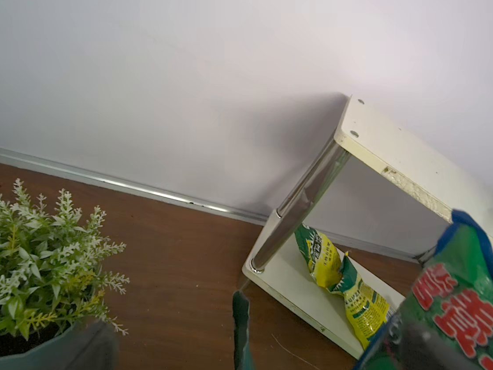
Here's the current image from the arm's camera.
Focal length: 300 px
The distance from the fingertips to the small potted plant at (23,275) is 25.7 centimeters.
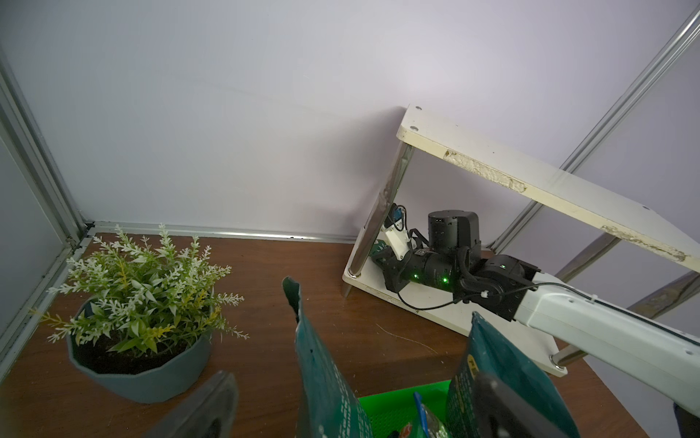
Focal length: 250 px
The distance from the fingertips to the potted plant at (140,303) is 24.4 centimeters.
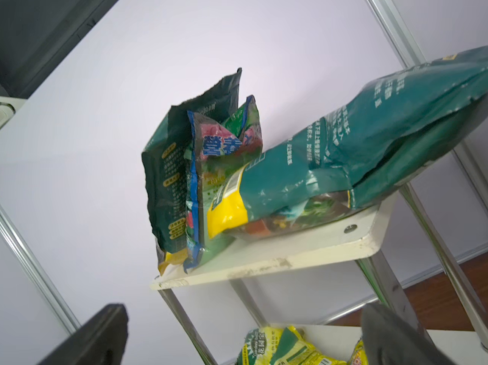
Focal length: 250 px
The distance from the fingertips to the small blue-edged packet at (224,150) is 27.2 centimeters.
